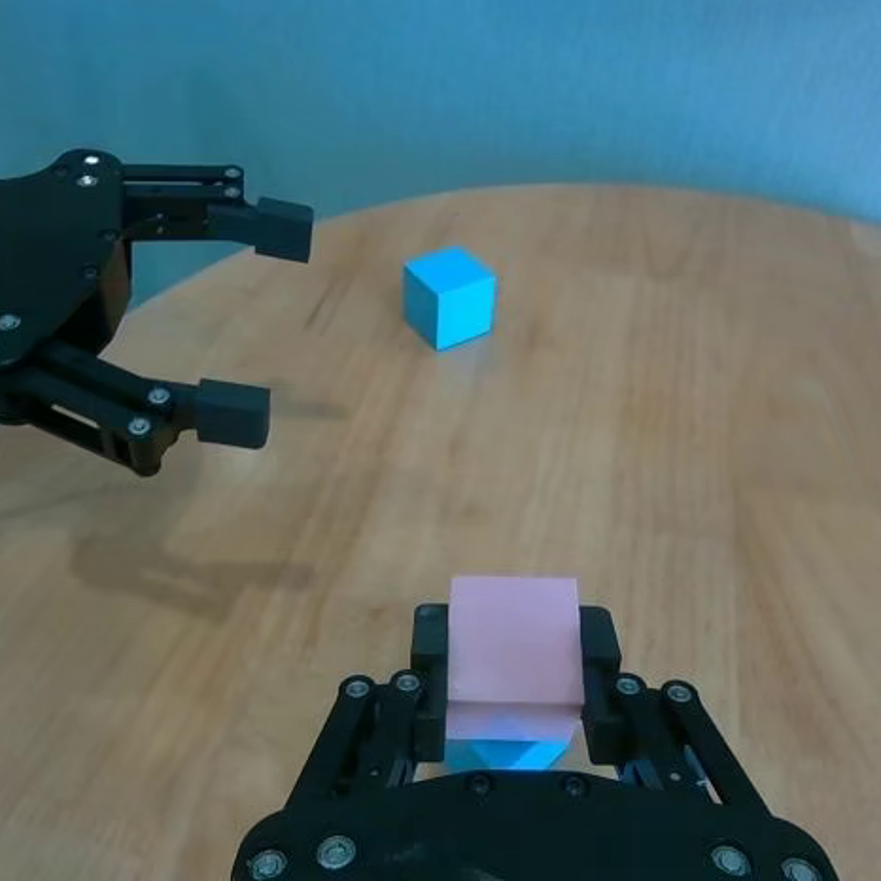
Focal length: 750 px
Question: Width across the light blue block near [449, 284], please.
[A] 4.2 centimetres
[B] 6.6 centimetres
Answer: [A]

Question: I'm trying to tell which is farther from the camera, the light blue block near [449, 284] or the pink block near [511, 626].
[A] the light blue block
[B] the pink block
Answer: [A]

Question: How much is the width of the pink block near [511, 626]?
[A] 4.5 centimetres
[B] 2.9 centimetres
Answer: [B]

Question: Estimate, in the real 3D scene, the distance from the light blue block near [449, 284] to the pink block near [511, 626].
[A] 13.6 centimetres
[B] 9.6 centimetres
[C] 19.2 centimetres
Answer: [C]

